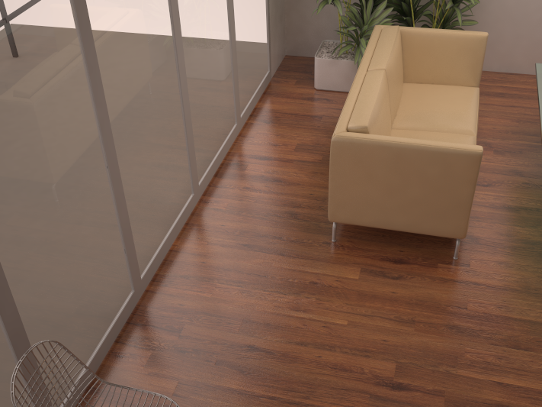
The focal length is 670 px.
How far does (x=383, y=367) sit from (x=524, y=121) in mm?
3017

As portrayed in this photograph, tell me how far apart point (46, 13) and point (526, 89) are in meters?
4.65

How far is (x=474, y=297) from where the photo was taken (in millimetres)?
3991

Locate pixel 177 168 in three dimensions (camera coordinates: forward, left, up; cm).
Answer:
(439, 61, 23)

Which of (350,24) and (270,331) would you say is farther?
(350,24)

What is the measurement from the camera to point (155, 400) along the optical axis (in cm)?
343

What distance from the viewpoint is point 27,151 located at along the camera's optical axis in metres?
2.74

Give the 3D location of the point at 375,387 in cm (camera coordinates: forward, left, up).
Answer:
(347, -54, -96)

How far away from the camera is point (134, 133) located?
370 centimetres

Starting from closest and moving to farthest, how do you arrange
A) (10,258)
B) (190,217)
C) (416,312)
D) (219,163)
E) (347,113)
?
1. (10,258)
2. (416,312)
3. (347,113)
4. (190,217)
5. (219,163)

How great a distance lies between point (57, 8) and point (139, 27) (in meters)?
0.79

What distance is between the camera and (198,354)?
368 cm

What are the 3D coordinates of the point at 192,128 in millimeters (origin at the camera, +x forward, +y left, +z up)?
(4559, 530, 502)

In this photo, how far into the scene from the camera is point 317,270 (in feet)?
13.9

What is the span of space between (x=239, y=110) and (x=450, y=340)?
2.69 m

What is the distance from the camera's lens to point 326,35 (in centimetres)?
668

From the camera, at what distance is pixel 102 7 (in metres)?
3.20

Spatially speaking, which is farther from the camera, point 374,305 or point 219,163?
point 219,163

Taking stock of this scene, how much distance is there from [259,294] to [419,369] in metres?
1.05

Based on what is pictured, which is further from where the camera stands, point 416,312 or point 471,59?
point 471,59

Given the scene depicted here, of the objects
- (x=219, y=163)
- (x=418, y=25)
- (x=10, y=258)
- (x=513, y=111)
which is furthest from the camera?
(x=418, y=25)

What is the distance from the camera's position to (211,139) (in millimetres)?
4971

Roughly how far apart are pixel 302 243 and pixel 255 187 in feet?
2.42
